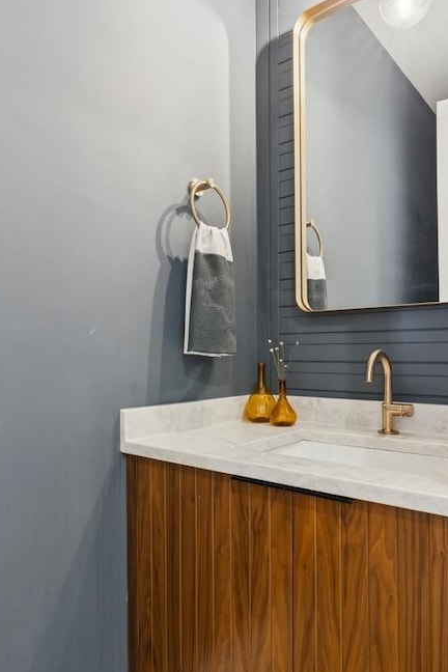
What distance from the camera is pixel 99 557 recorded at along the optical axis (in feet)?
4.05

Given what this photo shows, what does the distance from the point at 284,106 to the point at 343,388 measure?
1026mm

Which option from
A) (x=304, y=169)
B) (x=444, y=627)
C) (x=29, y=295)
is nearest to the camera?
(x=444, y=627)

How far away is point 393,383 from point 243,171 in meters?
0.92

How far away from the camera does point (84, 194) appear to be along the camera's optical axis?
1257 millimetres

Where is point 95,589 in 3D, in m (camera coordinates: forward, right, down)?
(1.22, -0.32, 0.65)

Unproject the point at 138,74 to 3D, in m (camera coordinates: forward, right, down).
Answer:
(1.41, -0.23, -0.72)

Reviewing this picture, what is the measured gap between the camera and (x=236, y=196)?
1743 mm

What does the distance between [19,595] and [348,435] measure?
929 mm

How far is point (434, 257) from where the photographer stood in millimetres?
1346

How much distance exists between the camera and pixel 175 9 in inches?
60.4

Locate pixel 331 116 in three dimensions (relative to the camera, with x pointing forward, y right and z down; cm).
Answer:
(164, 36, -73)

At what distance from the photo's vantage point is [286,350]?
1.71 m

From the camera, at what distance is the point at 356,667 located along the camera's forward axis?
0.82 metres

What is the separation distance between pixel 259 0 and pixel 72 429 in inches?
66.6

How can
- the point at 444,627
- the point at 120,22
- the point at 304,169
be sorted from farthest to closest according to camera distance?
the point at 304,169 > the point at 120,22 > the point at 444,627

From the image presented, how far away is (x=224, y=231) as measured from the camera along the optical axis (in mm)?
1532

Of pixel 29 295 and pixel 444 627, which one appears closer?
pixel 444 627

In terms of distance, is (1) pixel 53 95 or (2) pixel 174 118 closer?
(1) pixel 53 95

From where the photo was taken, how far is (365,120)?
1.54m

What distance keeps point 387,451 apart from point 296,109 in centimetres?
119

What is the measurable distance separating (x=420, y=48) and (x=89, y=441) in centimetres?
143

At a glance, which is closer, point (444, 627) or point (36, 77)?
point (444, 627)
